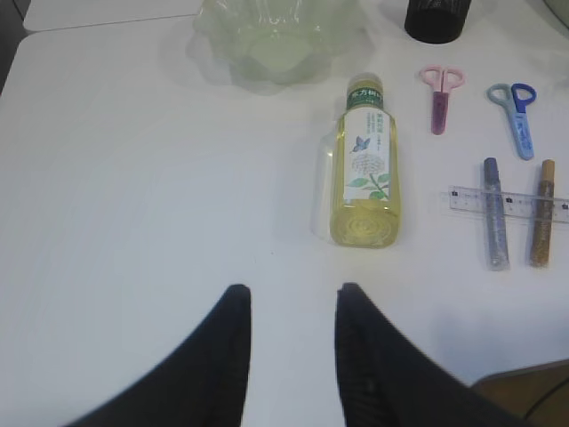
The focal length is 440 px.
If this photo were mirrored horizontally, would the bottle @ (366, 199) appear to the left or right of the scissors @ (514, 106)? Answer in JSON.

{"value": "right"}

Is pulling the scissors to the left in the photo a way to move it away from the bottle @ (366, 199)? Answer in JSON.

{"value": "no"}

